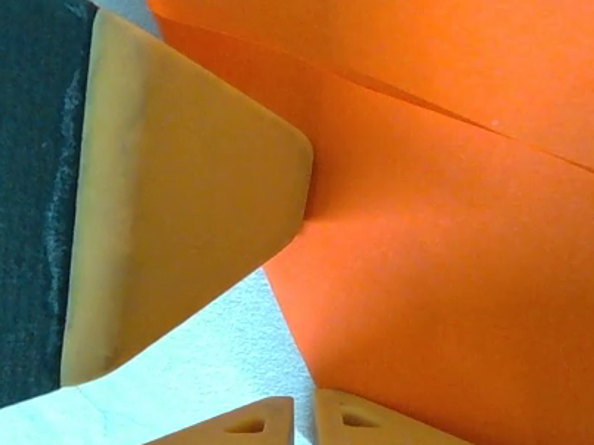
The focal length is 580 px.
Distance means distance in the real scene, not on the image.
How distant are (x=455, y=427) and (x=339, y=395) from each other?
0.71 inches

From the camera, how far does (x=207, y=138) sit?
0.06 meters

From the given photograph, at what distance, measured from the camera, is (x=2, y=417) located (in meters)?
0.18

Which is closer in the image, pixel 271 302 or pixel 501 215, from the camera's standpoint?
pixel 501 215

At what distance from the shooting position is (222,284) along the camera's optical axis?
69 millimetres

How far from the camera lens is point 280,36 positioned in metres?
0.08

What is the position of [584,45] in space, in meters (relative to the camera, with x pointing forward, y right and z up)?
(0.059, 0.030, 0.018)

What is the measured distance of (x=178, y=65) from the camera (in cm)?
5.3

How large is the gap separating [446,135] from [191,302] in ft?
0.12

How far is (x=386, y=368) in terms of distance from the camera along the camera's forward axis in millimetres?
84

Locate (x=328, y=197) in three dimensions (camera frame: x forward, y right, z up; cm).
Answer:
(8.3, 0.5, 0.4)

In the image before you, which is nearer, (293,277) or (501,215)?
(501,215)

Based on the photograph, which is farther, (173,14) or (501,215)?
(173,14)

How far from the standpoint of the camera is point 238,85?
0.292 feet

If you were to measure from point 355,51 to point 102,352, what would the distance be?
0.156 ft

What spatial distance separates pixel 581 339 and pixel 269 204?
0.04m

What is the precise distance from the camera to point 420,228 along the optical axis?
76mm
